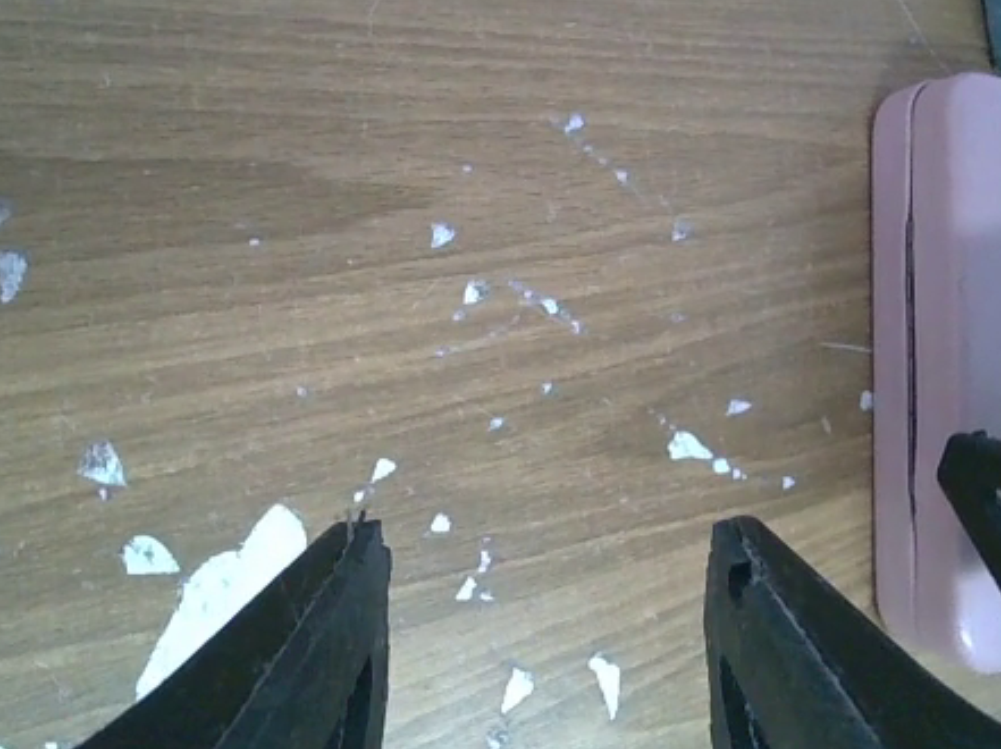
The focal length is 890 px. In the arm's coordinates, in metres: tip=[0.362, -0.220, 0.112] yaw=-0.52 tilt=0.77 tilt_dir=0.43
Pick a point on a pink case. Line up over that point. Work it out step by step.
Pink case: at (990, 330)
Going straight down, the gripper lands at: (311, 495)
Error right in the picture ≈ 0.172 m
Error up in the picture ≈ 0.035 m
Picture right, in the arm's axes = (cos(yaw), sin(yaw)) = (cos(-0.52), sin(-0.52)) = (0.868, -0.497)
Picture up, in the arm's axes = (-sin(yaw), cos(yaw)) = (0.497, 0.868)
Move = error right × picture right + error up × picture up = 0.172 × (0.868, -0.497) + 0.035 × (0.497, 0.868) = (0.167, -0.055) m
New position = tip + move = (0.362, -0.220) + (0.167, -0.055) = (0.529, -0.275) m
Length of the move = √(0.167² + (-0.055)²) = 0.176 m
Lined up before moving (within 0.02 m)? 0.176 ≥ 0.02, so no
